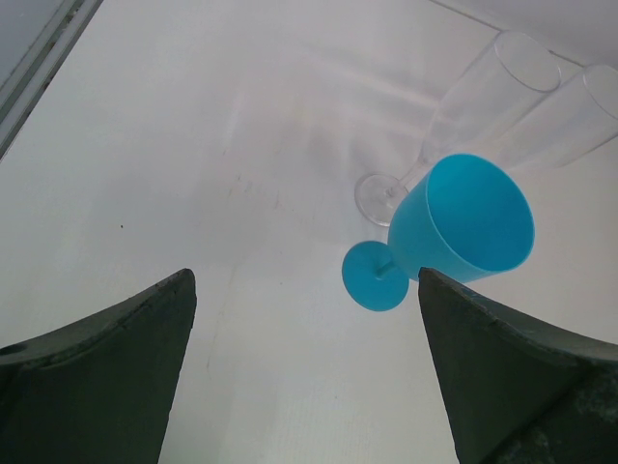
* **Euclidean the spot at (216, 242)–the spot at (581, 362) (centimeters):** 32.6
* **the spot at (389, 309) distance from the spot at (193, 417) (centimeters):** 20.4
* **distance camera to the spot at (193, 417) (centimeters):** 29.8
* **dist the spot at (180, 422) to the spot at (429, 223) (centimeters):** 24.3
